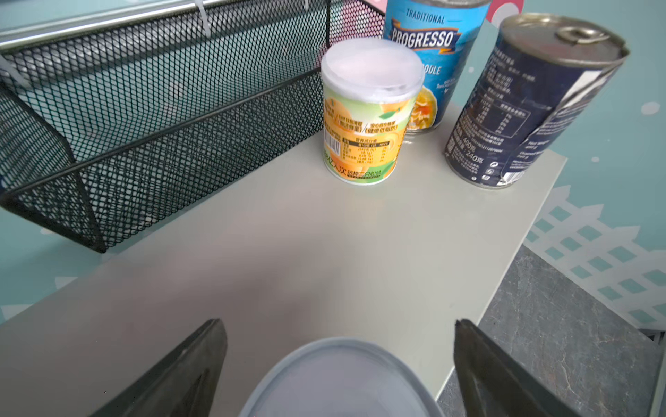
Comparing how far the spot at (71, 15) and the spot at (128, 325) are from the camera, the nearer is the spot at (128, 325).
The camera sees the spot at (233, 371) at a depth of 133 millimetres.
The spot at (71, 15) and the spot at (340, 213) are 308 millimetres apart.
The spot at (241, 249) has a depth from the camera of 175 millimetres.
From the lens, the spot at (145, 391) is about 60 millimetres away.
